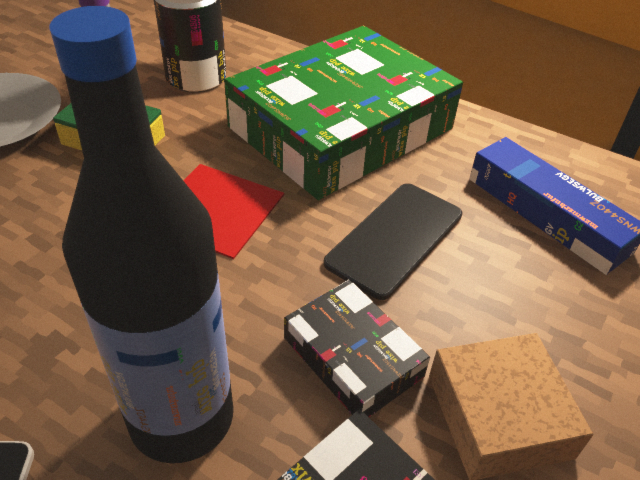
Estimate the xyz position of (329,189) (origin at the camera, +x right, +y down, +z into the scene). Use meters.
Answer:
(0.009, -0.050, 0.631)

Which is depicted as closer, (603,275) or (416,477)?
(416,477)

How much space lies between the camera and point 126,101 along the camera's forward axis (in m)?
0.261

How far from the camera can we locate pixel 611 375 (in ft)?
1.636

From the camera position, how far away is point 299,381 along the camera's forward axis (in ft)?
1.588

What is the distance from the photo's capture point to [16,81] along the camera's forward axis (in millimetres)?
731

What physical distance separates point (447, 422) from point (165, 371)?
0.217 meters

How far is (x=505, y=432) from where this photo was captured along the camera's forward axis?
1.376ft

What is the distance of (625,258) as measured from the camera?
58.2 cm

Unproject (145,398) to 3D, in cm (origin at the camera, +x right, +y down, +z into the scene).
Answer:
(-10.3, 9.4, 37.5)

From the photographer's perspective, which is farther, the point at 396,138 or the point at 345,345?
the point at 396,138

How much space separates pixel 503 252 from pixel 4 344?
1.425ft

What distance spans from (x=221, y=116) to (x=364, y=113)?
18.3 centimetres

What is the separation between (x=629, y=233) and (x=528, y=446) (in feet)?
0.807

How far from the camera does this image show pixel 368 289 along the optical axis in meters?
0.542

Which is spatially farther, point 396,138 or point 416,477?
point 396,138

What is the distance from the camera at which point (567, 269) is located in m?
0.577
